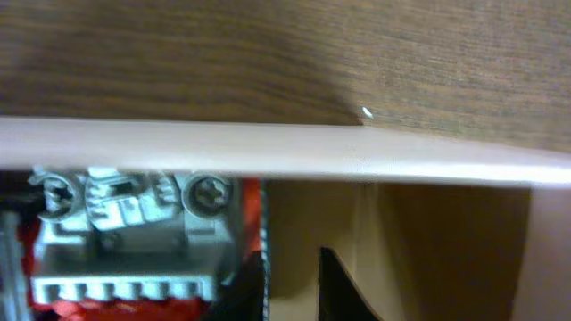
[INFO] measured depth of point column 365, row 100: 14 cm
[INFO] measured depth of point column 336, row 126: 14 cm
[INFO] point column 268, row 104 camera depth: 13 cm
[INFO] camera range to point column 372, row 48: 13 cm
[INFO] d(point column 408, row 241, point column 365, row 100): 8 cm
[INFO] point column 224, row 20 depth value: 13 cm
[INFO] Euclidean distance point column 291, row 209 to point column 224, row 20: 9 cm
